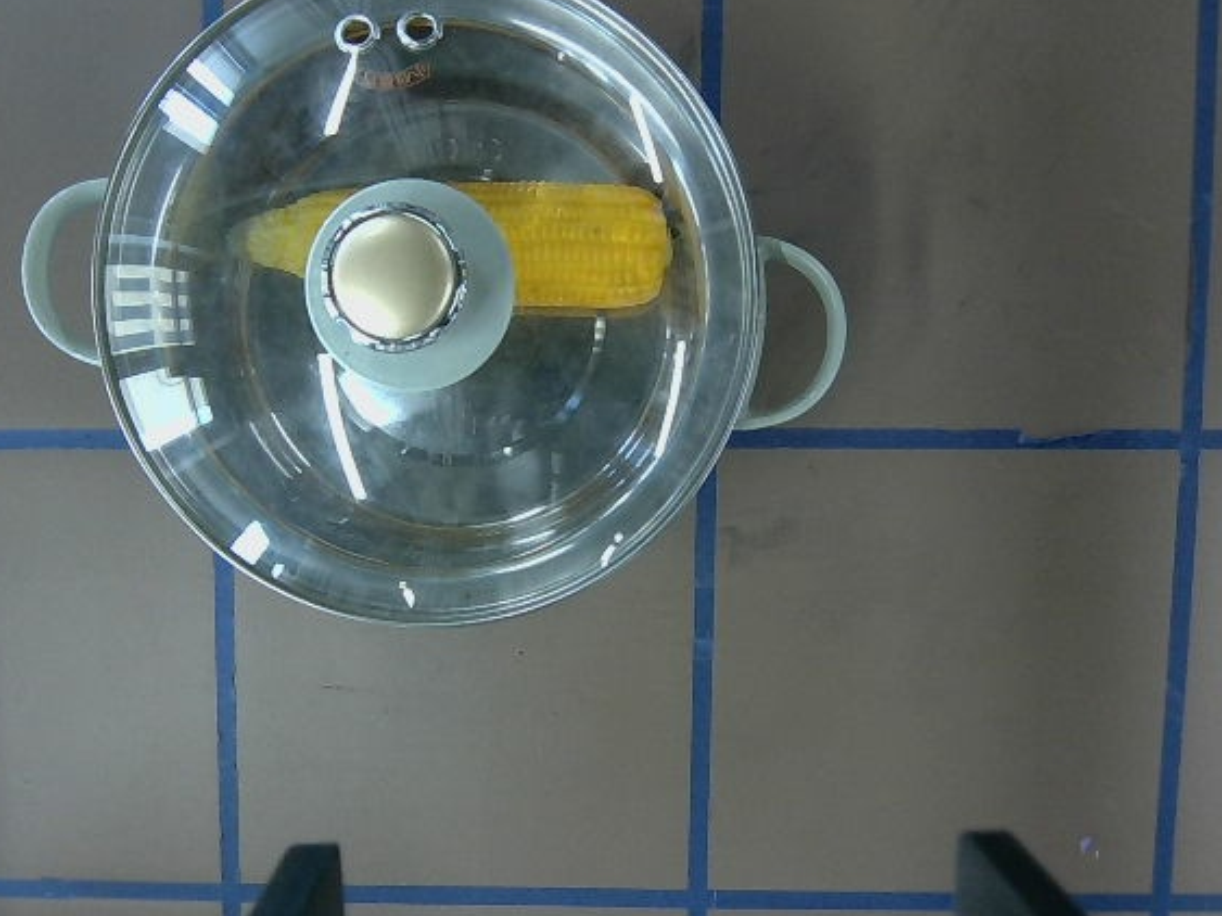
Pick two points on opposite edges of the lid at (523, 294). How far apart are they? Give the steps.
Physical size ≈ 24.2 cm
Endpoints: (96, 294), (762, 294)
Size in pixels = 762 − 96 = 666 px
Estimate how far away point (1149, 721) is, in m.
0.51
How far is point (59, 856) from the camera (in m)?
0.53
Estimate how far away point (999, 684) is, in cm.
50.6
